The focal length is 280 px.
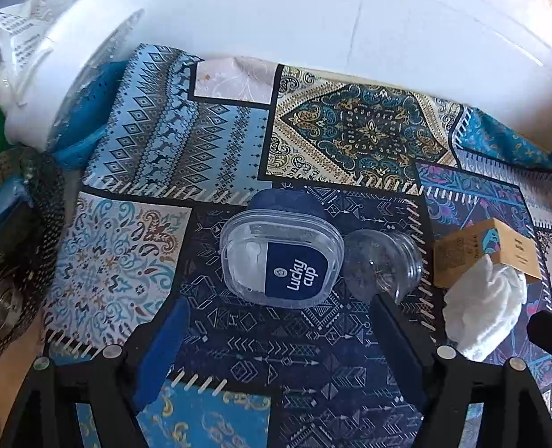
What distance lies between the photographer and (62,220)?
16.5 centimetres

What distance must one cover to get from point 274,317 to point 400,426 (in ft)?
0.42

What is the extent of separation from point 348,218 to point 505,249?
0.14 metres

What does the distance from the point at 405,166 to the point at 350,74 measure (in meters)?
0.12

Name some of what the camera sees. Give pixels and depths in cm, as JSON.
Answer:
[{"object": "Lucky Cup container", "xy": [281, 260], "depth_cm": 15.3}]

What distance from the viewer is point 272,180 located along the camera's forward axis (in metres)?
0.24

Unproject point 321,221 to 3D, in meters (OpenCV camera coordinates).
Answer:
(0.024, -0.001, 0.147)

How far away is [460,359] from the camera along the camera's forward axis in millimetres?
63

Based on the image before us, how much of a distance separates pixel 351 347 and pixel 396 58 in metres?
0.30

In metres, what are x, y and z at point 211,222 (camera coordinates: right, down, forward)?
(-0.053, -0.001, 0.220)

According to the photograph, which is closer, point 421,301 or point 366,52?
point 421,301

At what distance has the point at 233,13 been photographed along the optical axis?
226mm

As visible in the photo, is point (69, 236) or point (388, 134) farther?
point (388, 134)

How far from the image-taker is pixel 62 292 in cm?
17.6

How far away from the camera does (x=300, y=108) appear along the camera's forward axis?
29.3cm

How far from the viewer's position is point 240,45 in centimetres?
25.9

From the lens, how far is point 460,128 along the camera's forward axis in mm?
290

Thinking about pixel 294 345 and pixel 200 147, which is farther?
pixel 200 147
